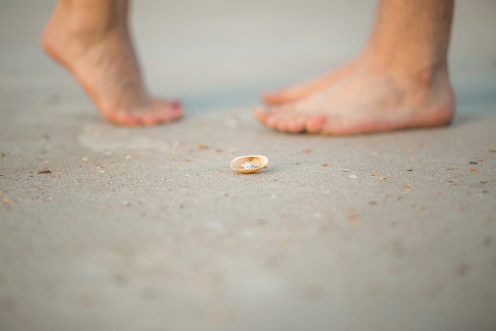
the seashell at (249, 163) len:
3.8 centimetres.
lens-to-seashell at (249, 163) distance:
66.0 centimetres.
